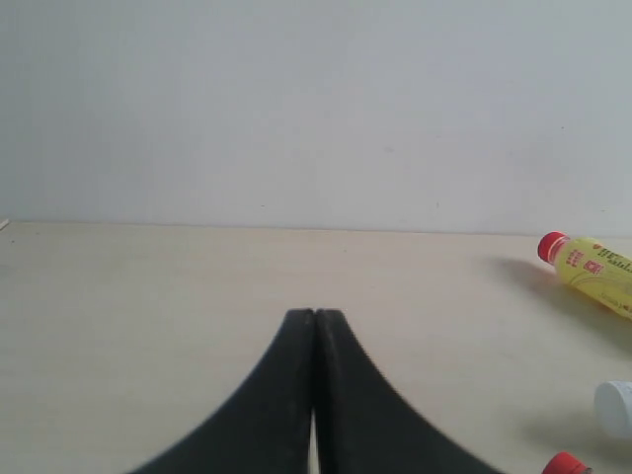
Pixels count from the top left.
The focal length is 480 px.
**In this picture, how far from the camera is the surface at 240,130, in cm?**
Roughly 64.3 cm

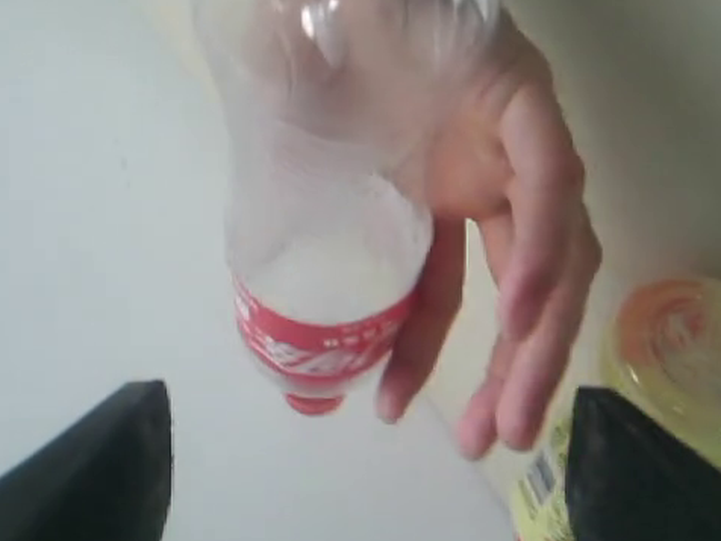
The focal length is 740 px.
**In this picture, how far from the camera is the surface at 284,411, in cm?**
Roughly 48.5 cm

